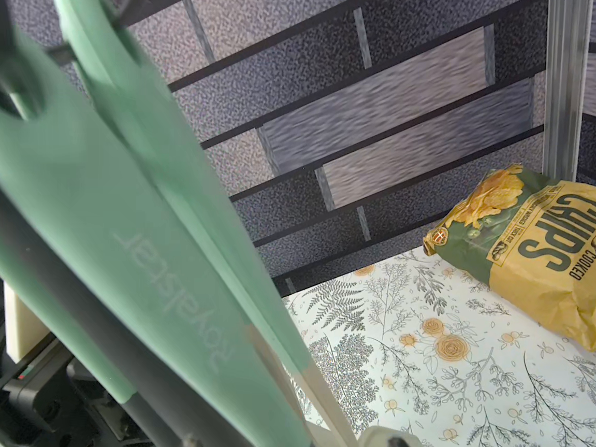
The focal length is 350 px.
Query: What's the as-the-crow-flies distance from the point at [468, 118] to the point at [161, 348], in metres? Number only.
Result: 0.619
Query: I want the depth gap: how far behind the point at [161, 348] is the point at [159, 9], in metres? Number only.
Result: 0.398
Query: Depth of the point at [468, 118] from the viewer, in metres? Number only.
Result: 0.580
